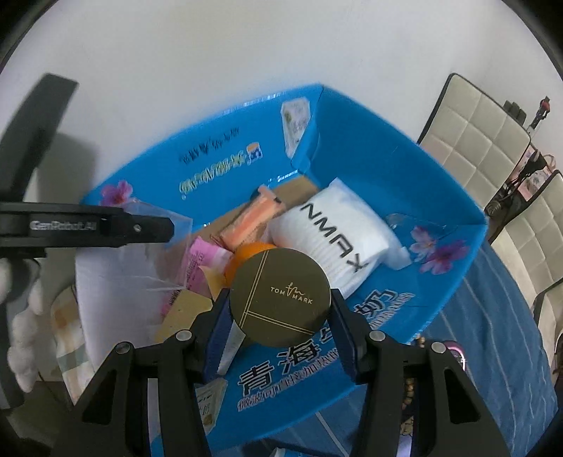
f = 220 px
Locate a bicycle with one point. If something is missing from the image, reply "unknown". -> unknown
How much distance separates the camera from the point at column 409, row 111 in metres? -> about 0.460 m
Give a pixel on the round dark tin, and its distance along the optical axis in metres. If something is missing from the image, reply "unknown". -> column 280, row 294, 0.110 m
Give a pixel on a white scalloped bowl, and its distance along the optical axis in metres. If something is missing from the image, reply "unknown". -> unknown
